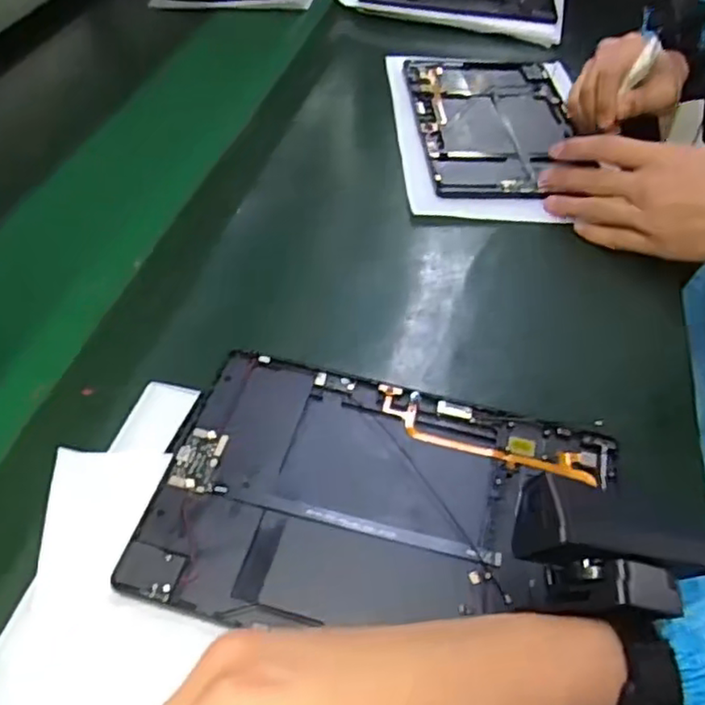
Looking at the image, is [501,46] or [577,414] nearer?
[577,414]

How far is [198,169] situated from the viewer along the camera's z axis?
0.552 meters

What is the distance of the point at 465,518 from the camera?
0.334m

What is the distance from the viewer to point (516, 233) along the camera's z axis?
0.525m

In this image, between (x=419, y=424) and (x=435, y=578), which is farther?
(x=419, y=424)

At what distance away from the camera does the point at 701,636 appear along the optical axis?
0.236 metres

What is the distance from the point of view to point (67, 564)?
1.009ft

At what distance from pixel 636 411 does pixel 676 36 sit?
40.0 centimetres

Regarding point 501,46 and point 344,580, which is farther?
point 501,46

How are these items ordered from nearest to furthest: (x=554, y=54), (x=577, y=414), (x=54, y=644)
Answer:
1. (x=54, y=644)
2. (x=577, y=414)
3. (x=554, y=54)

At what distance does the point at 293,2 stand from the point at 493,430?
0.677 metres

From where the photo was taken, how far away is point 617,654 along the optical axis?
0.708 ft

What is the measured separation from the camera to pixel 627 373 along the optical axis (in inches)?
17.17

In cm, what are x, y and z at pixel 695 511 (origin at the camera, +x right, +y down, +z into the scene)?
(19.6, 9.1, 36.8)

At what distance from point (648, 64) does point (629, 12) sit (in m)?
0.380

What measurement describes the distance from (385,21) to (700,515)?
0.678m

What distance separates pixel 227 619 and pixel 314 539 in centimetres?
5.6

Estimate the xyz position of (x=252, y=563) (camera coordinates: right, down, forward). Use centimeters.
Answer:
(-4.9, 10.5, 31.9)

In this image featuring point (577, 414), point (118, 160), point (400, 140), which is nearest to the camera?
point (577, 414)

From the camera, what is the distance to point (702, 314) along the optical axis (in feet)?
2.262

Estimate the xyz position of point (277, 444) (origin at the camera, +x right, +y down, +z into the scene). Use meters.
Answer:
(-0.042, 0.052, 0.362)

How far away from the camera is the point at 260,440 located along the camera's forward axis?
363 mm

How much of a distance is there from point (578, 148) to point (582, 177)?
0.084 feet
